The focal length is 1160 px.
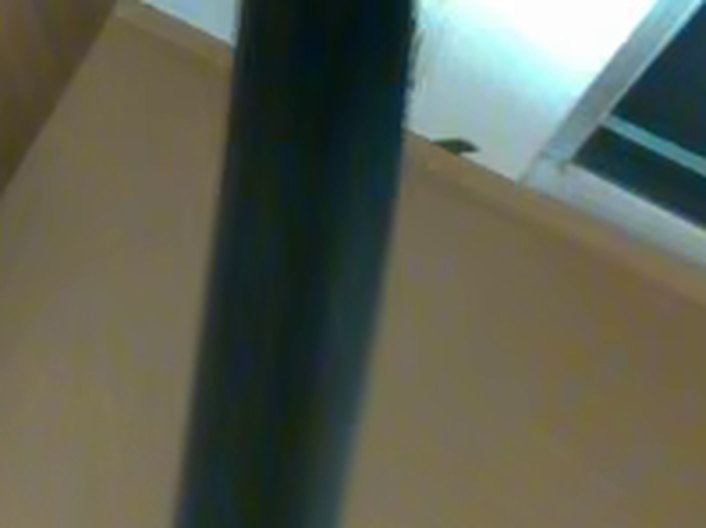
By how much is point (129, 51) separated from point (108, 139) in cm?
8.3

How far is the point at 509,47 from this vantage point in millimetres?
804

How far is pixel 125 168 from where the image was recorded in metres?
0.967

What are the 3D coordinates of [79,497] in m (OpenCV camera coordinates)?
(-0.216, 0.184, 0.880)

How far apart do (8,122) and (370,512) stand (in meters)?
0.414

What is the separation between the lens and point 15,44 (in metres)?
0.815

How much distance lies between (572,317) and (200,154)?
0.333m

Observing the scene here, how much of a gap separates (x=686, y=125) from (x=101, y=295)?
1.507 feet

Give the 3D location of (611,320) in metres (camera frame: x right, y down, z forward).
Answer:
(0.203, 0.048, 0.969)

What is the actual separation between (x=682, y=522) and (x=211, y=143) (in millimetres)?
485

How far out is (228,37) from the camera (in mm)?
994

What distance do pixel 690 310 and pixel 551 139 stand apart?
19.5cm

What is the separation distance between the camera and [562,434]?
93.7 cm

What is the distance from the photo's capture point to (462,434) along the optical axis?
92.9 centimetres

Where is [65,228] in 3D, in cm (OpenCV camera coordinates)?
(-24.1, -3.0, 94.6)

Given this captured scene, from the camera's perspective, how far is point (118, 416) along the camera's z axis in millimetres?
903

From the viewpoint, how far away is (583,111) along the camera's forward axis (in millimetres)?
860

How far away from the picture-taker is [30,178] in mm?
956
